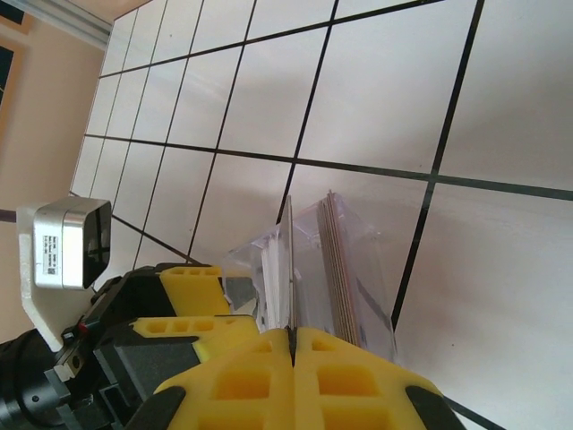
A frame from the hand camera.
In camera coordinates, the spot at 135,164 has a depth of 43.3 centimeters.
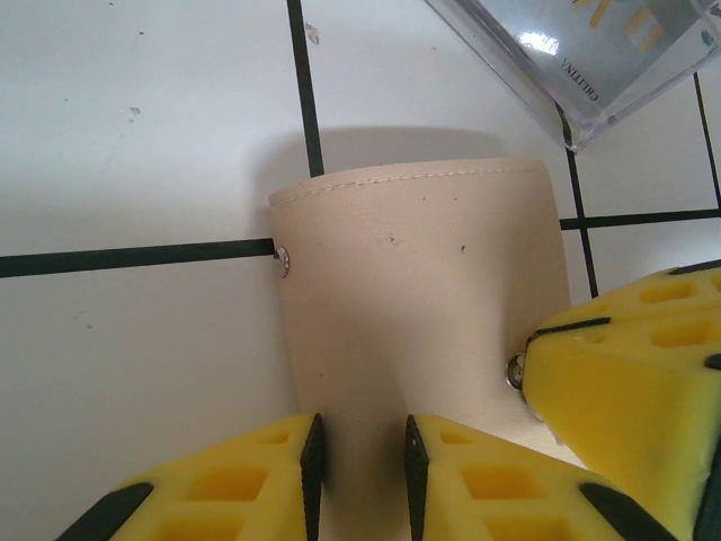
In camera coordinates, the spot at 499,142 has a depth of 14.5 centimeters.
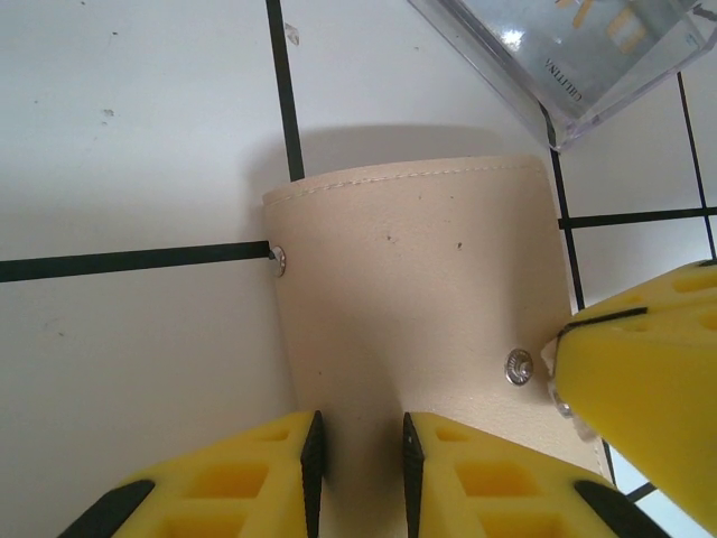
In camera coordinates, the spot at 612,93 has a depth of 14.6 centimeters.
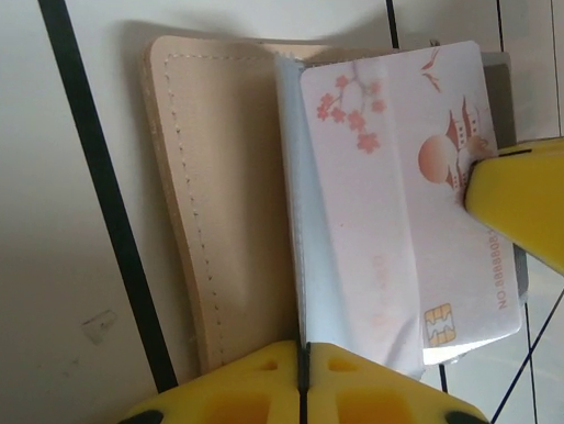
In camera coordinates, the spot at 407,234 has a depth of 11.2 centimeters.
